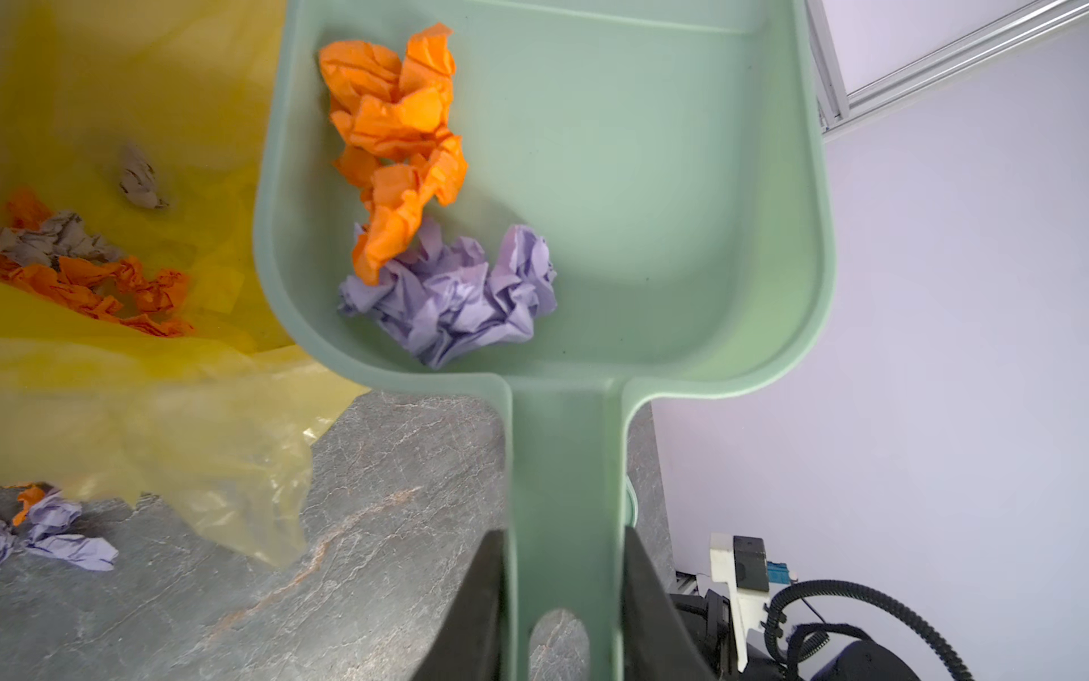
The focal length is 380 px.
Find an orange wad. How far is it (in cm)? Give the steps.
Position in the image: (400, 135)
Opposite edges: (336, 166), (461, 145)
Size in the image = √((461 − 336)² + (166 − 145)²) = 127 px
Physical size ≈ 3.8 cm
Depth = focal length × physical size / size in the image = 380 × 3.8 / 127 = 11.4 cm
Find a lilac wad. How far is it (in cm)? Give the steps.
Position in the image: (457, 295)
Opposite edges: (364, 314), (549, 257)
Size in the image = √((549 − 364)² + (314 − 257)²) = 194 px
Physical size ≈ 5.6 cm
Depth = focal length × physical size / size in the image = 380 × 5.6 / 194 = 11.0 cm
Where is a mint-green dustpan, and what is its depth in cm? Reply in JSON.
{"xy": [648, 206], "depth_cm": 12.8}
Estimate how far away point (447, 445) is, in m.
0.432
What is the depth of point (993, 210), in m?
0.523
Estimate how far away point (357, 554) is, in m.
0.347
